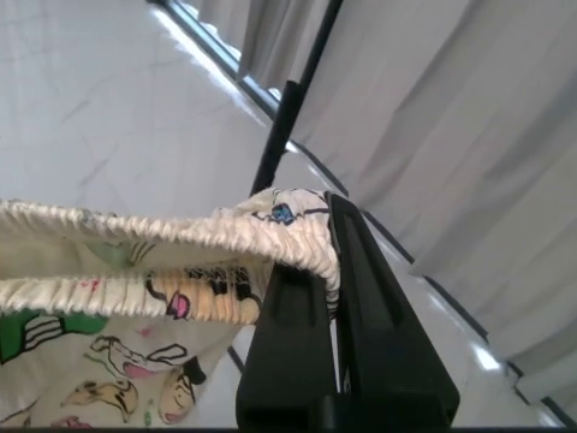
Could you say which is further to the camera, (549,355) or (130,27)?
(130,27)

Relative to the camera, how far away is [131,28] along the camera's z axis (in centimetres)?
217.8

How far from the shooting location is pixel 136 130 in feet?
5.371

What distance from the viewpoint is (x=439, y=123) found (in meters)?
1.414

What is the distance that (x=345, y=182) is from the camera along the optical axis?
1.778 metres

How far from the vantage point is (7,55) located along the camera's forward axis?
1679 millimetres

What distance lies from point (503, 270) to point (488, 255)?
6.8 centimetres

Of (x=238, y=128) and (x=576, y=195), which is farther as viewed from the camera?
(x=238, y=128)

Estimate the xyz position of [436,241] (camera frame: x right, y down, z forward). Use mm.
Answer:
(563, 94, 1474)

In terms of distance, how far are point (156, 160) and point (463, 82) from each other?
3.841 ft

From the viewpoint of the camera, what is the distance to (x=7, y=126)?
4.637 feet

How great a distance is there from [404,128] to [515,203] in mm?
481

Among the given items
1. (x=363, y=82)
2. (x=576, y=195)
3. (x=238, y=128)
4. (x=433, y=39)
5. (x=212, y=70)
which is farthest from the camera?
(x=212, y=70)

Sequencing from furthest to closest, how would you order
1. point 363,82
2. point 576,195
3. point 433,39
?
1. point 363,82
2. point 433,39
3. point 576,195

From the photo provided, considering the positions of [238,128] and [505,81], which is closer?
[505,81]

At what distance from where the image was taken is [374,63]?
152.3cm

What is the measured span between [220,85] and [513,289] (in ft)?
5.446

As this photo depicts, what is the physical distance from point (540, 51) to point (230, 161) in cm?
116.7

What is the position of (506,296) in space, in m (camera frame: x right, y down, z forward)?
(0.784, 0.287, 1.387)

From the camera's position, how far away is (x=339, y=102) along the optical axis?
67.19 inches

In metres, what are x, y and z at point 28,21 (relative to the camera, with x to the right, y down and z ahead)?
(-1.296, -0.974, 1.910)

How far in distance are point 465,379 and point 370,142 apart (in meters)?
0.955

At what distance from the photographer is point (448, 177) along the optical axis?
4.736 ft
